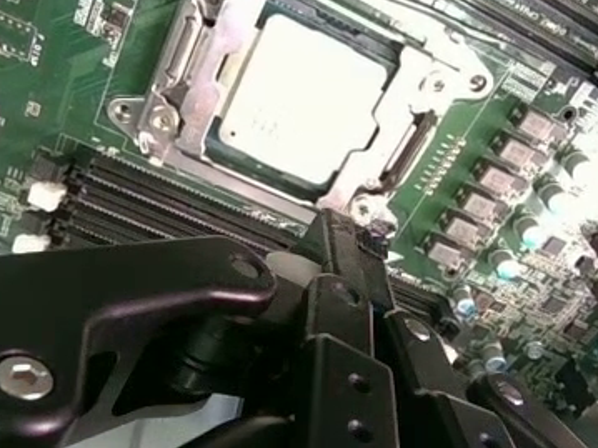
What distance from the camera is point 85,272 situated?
90 mm

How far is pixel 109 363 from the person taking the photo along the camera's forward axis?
3.56 inches

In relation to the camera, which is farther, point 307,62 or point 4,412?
point 307,62

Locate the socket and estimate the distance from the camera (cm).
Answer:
(179, 49), 19.3 cm

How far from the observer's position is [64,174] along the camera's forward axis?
204 millimetres

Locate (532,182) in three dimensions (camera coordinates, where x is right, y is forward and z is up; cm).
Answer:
(7.8, 22.3, 1.4)

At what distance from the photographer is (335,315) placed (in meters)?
0.112

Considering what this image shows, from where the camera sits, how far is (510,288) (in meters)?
0.243

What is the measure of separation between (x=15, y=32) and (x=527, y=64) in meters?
0.151

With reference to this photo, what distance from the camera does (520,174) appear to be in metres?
0.221

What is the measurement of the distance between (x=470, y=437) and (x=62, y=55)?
0.539ft

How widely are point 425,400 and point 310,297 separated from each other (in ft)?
0.090

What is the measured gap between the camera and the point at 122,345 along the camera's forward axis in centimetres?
8.9

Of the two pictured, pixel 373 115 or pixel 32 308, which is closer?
pixel 32 308

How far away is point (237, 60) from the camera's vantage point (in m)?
0.195

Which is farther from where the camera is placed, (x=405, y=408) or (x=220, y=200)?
(x=220, y=200)

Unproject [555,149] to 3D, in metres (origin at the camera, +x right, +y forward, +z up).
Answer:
(0.083, 0.217, 0.024)

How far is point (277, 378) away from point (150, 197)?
0.126m
